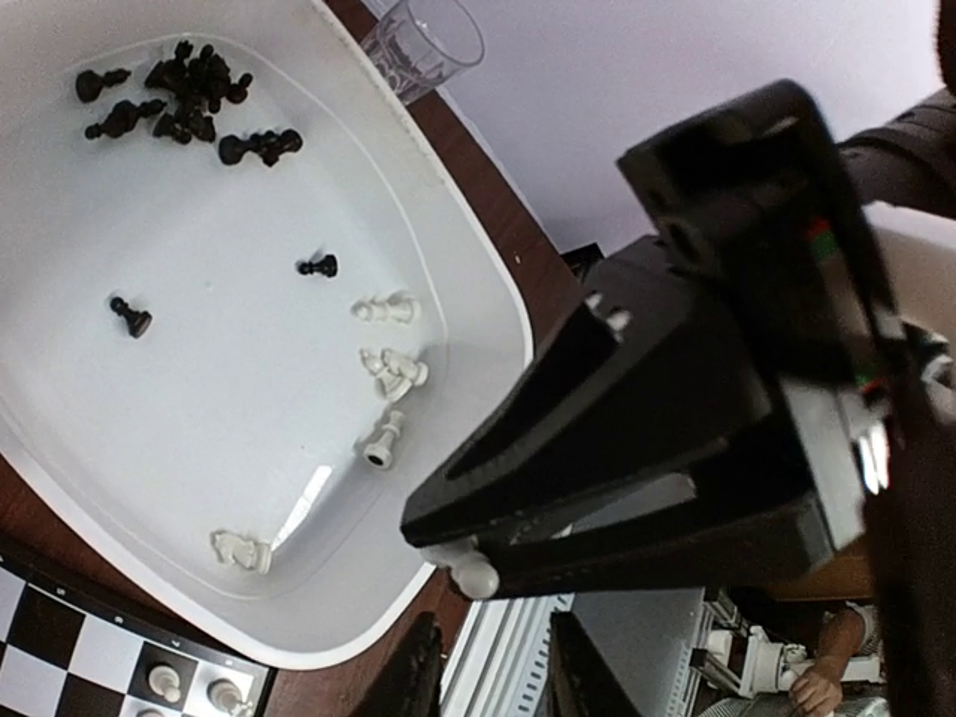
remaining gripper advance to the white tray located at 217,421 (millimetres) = 150
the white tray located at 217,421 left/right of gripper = left
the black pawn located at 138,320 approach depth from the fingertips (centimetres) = 14.0
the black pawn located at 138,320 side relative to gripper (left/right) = left
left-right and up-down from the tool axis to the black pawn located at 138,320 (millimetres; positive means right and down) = (-182, -24)
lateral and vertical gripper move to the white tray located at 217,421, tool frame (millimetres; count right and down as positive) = (-152, 39)
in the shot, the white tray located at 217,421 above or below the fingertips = above
